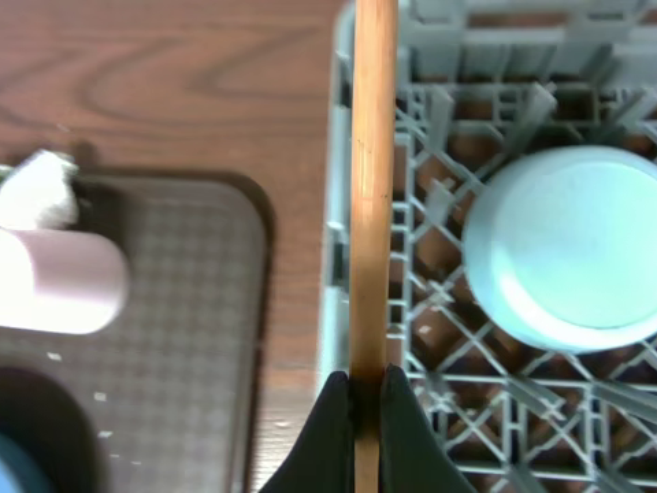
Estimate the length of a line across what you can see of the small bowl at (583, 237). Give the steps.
True size ≈ 9.9 cm
Edge pixels: (570, 148), (595, 349)
Apparent size = sqrt((595 - 570)^2 + (349 - 148)^2) = 203 px
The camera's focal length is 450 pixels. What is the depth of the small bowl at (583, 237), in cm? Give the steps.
Depth = focal length * true size / apparent size = 450 * 9.9 / 203 = 21.9 cm
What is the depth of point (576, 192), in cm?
21.6
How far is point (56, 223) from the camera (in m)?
0.321
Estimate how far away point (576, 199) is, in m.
0.215
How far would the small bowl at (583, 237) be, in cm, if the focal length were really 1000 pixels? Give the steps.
Depth = focal length * true size / apparent size = 1000 * 9.9 / 203 = 48.8 cm
